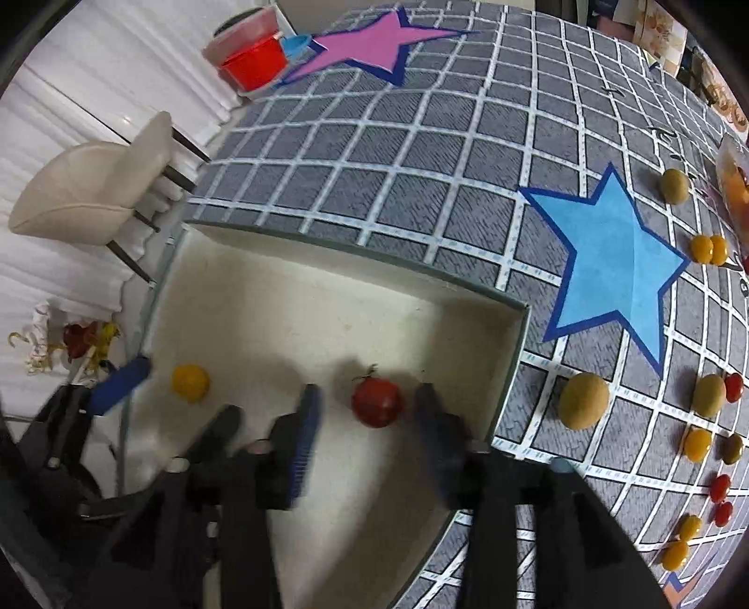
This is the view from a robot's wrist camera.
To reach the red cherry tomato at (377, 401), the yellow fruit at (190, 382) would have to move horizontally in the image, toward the right.
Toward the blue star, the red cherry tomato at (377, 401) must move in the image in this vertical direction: up.
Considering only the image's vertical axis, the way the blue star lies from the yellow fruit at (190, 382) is up.
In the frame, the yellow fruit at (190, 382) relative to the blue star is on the left.
